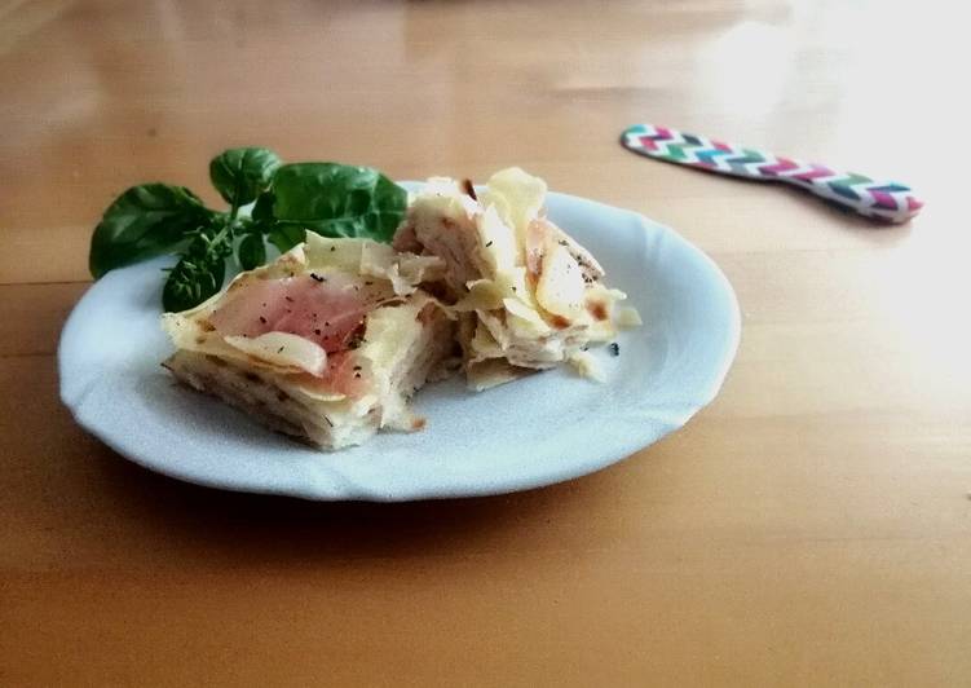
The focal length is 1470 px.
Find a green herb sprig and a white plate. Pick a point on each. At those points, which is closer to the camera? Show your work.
Green herb sprig: pixel (235, 230), depth: about 49.7 cm
White plate: pixel (457, 417), depth: about 44.4 cm
Comparison: 44.4 < 49.7
Closer: white plate
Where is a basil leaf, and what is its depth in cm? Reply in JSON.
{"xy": [334, 203], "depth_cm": 49.4}
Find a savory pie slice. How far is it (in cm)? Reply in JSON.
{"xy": [321, 340], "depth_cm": 43.4}
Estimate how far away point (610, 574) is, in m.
0.397
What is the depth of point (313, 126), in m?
0.641
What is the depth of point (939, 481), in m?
0.424
